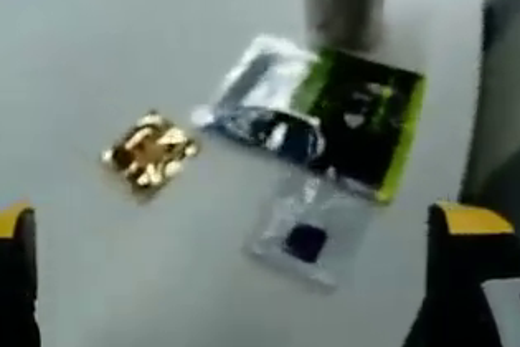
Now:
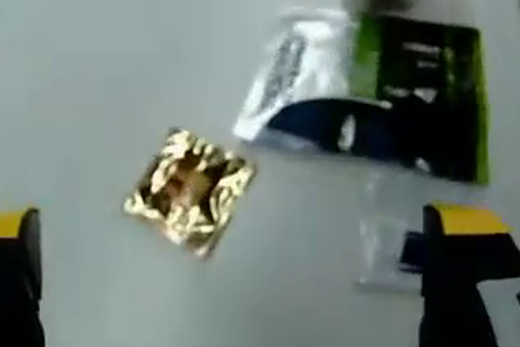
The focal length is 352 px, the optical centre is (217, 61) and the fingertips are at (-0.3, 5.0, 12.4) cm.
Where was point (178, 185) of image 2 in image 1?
[141, 150]
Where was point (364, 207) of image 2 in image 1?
[273, 195]
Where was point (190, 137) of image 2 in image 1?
[161, 119]
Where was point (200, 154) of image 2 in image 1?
[164, 132]
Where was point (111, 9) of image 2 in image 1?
[131, 14]
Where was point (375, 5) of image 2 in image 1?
[334, 42]
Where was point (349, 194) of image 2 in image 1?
[265, 183]
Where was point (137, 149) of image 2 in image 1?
[120, 120]
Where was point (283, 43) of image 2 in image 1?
[250, 61]
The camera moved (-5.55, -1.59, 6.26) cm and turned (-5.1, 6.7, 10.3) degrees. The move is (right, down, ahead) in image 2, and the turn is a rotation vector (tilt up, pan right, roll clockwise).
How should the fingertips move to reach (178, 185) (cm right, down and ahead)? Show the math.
Same point in image 1: (141, 150)
Lens distortion: small
With the camera's turn undone = (141, 150) rotated by (5.1, -6.7, -10.3) degrees = (114, 135)
Parallax in x = 114 - 178 = -64 px
Pixels from centre = 114 - 217 = -103 px
Depth = (focal length · move right - pixels from centre · move ahead) / parallax = (352 · (-5.55) - (-103) · 6.26) / (-64) = (-1953.6 - (-644.78)) / (-64) = -1308.82 / (-64) = 20.5 cm
Right of the camera ≈ -2.4 cm
Down from the camera ≈ 7.6 cm
Offset = (right, down, depth) - fingertips = (-2.4, 7.6, 20.5) - (-0.3, 5.0, 12.4) = (-2.1, 2.6, 8.1) cm
Between the fingers? no
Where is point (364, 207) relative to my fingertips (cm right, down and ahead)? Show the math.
Same point in image 1: (273, 195)
Lens distortion: too large to triangulate
Depth by eye ≈ 16.6 cm
Right of the camera ≈ 7.9 cm
Down from the camera ≈ 7.8 cm
Offset = (right, down, depth) - fingertips = (7.9, 7.8, 16.6) - (-0.3, 5.0, 12.4) = (8.2, 2.8, 4.2) cm
Between the fingers? no
